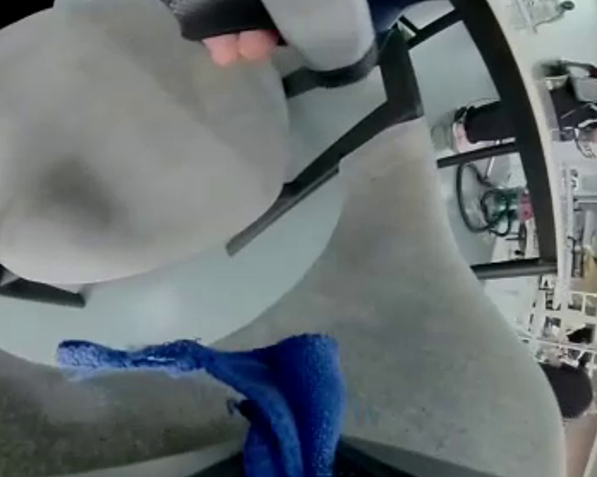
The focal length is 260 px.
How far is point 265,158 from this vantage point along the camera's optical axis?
376mm

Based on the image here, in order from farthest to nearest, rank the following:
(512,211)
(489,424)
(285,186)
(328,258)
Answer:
(512,211)
(285,186)
(328,258)
(489,424)

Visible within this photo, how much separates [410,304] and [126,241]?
11.68 inches

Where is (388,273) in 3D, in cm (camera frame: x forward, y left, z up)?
(21.7, -7.8, -2.8)

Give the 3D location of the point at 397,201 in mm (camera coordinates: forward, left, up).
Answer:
(258, -98, 40)

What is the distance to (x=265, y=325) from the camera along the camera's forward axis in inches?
9.05

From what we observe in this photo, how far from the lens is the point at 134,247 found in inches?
10.79

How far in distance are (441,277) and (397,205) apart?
0.10 meters

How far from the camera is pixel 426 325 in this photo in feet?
0.53

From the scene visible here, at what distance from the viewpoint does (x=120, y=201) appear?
266 millimetres

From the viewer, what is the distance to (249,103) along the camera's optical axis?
1.192 ft

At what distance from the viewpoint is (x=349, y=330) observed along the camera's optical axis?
0.19 meters

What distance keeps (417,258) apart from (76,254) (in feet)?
1.12

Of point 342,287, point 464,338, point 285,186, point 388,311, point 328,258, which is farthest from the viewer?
point 285,186

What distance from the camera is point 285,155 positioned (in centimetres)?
39.8

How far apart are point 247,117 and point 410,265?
293 mm

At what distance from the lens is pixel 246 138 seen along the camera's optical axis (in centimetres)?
35.9

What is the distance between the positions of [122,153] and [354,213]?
0.27 m

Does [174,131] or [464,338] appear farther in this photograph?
[174,131]

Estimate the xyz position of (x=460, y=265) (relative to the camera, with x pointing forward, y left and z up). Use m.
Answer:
(0.188, -0.130, -0.016)

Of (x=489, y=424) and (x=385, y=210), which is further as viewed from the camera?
(x=385, y=210)

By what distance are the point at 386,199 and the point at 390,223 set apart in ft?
0.10
